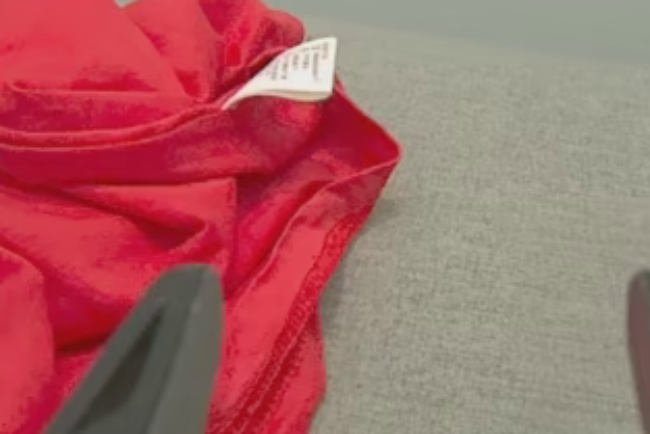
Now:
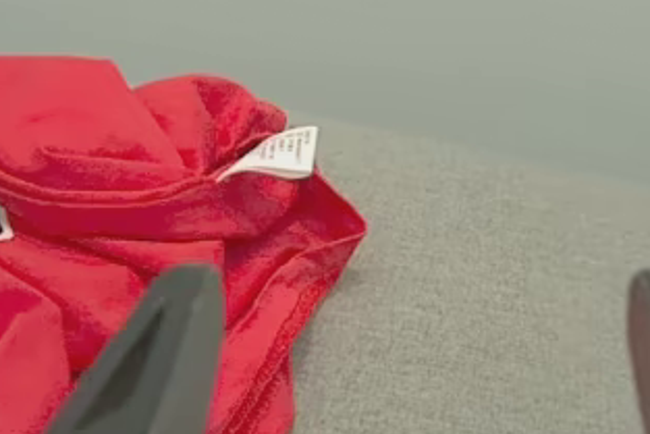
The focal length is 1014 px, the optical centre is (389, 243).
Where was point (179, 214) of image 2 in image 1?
[180, 151]
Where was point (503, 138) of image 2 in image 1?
[550, 32]
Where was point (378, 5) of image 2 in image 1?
out of view
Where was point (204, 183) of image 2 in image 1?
[208, 113]
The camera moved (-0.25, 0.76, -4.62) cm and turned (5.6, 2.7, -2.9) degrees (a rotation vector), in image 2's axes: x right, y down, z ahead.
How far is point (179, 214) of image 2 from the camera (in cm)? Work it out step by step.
Same point in image 1: (180, 151)
Lens distortion: small
Corrected for the turn = (180, 151) rotated by (-5.6, -2.7, 2.9) degrees = (133, 238)
Parallax in x = 133 - 179 = -46 px
Pixels from centre = 133 - 389 = -256 px
Depth = (focal length * move right - pixels from centre * move ahead) / parallax = (1014 * (-0.25) - (-256) * (-4.62)) / (-46) = (-253.5 - 1182.72) / (-46) = -1436.22 / (-46) = 31.2 cm
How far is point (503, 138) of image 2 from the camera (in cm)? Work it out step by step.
Same point in image 1: (550, 32)
Lens distortion: small
Corrected for the turn = (550, 32) rotated by (-5.6, -2.7, 2.9) degrees = (507, 142)
Parallax in x = 507 - 503 = 4 px, too small to triangulate
Depth by eye: about 81.7 cm
